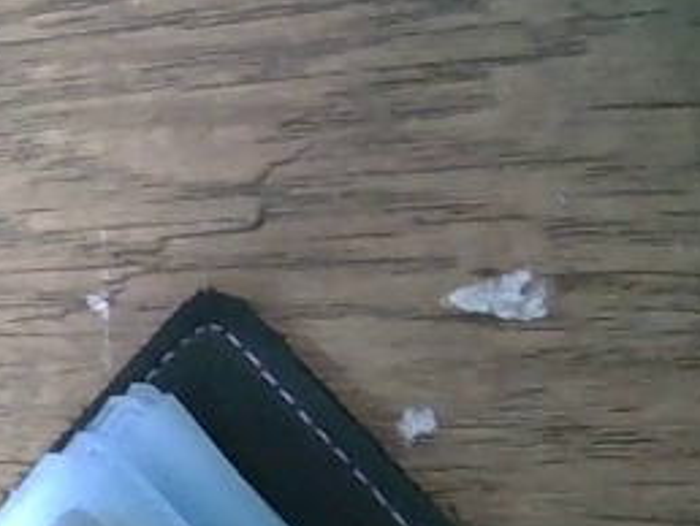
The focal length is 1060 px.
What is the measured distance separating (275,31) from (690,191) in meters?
0.048

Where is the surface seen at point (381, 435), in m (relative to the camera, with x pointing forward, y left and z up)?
(0.118, -0.003, -0.019)

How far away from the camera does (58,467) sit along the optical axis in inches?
4.60

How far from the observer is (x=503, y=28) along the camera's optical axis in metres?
0.115

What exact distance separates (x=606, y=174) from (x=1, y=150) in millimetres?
72

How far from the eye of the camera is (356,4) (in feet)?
0.391

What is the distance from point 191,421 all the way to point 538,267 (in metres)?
0.042

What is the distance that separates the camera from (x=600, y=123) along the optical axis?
0.112m

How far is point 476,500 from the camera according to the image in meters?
0.115

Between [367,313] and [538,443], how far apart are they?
0.023 meters

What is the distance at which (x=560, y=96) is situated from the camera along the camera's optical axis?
0.113 m

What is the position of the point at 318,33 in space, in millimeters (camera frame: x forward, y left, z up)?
(120, 4, 26)

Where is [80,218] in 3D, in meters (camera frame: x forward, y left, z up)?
(0.127, 0.033, 0.005)

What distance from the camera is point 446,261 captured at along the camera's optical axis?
0.116 meters

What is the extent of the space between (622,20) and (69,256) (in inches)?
2.68

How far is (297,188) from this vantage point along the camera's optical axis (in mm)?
120

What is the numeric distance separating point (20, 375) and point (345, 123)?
51mm

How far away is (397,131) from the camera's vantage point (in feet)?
0.386
